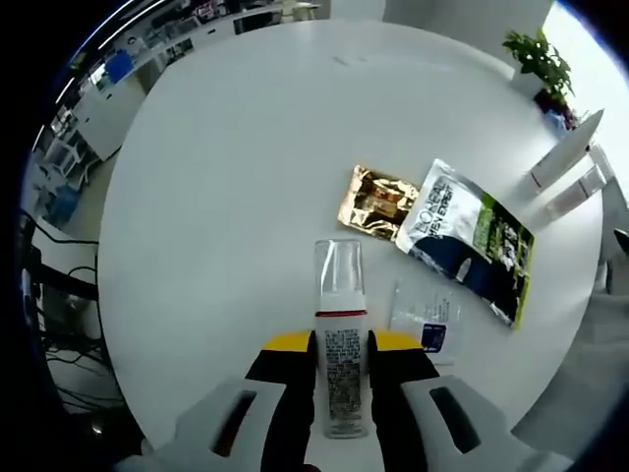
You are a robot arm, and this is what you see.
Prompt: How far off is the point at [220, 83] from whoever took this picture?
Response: approximately 23.8 cm

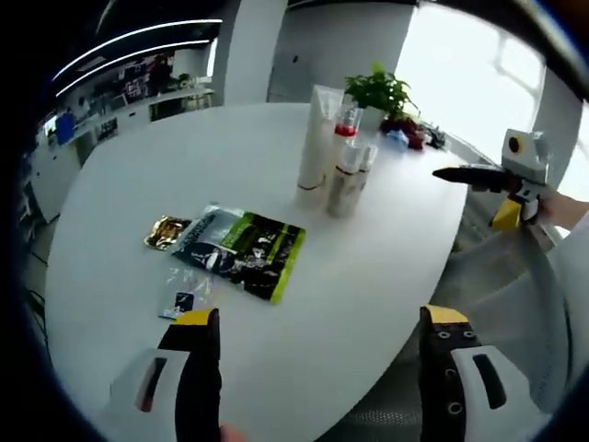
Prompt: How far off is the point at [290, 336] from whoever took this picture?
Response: approximately 16.9 cm

